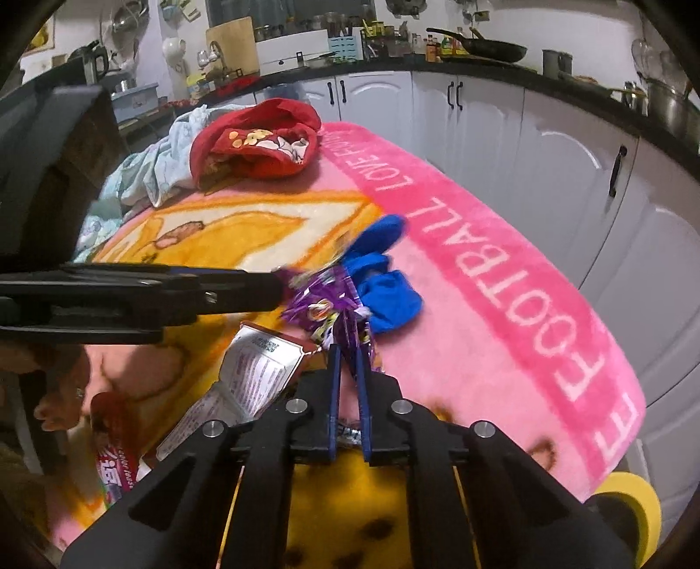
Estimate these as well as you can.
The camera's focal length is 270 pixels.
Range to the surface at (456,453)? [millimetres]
62 mm
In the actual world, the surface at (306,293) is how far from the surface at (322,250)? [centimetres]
9.5 cm
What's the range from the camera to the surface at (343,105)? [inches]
45.4 in
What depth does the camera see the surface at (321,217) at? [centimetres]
27.0 cm
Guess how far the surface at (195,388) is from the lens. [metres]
0.151 m
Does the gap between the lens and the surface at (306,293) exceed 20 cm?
nope
